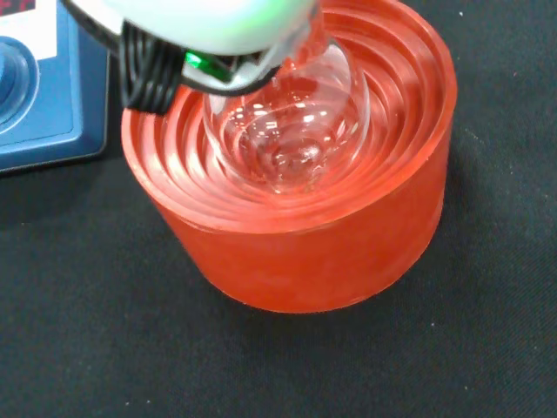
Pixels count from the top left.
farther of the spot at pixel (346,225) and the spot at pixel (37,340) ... the spot at pixel (37,340)
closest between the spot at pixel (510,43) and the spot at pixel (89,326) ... the spot at pixel (89,326)
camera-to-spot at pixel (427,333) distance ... 153 millimeters
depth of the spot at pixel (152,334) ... 168 millimeters
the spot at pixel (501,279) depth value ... 158 millimeters
